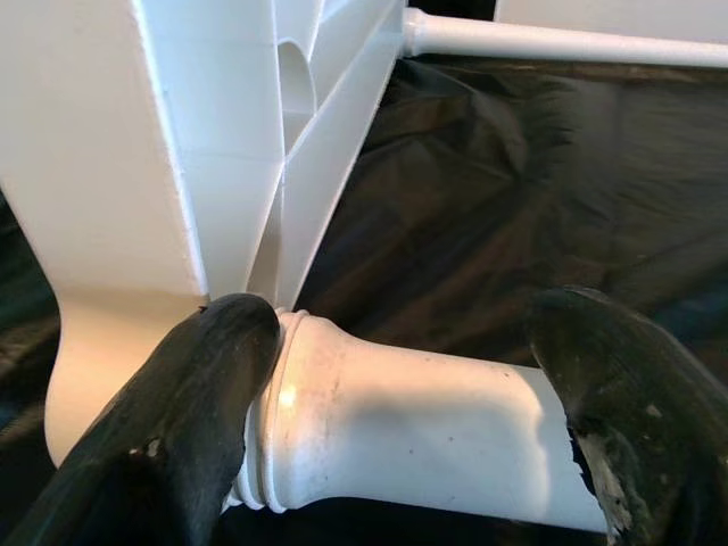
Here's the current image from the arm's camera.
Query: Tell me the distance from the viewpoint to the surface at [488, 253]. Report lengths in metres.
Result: 0.20 m
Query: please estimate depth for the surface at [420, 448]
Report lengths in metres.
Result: 0.10 m
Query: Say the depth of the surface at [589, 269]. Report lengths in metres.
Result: 0.20 m
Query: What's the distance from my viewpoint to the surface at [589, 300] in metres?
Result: 0.08 m
